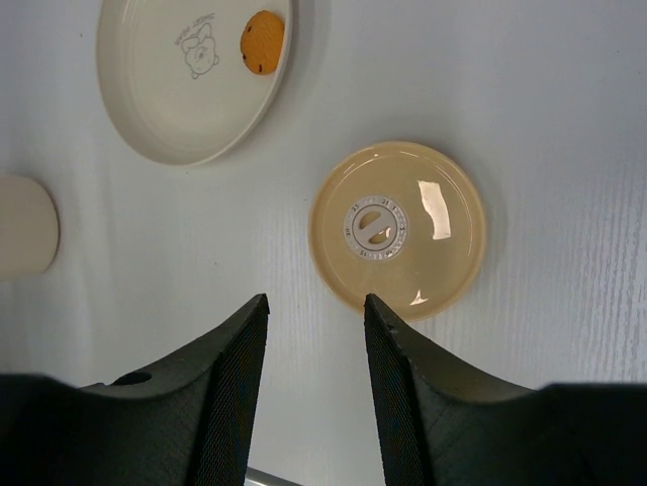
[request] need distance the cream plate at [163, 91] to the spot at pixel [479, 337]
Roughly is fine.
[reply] 32 cm
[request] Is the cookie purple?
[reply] No, it's orange-brown.
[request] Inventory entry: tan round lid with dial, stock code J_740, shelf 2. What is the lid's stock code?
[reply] The lid's stock code is J_740.
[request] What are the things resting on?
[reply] They are on a plain white or pale grey surface.
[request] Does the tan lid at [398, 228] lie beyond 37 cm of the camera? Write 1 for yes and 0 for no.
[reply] 0
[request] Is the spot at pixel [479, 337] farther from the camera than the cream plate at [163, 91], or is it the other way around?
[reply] The cream plate at [163, 91]
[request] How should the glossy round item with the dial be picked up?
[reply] Grip it gently by opposite edges, since its shiny surface may be slippery.
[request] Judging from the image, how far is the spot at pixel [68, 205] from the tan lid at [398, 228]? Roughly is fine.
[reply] 36 cm
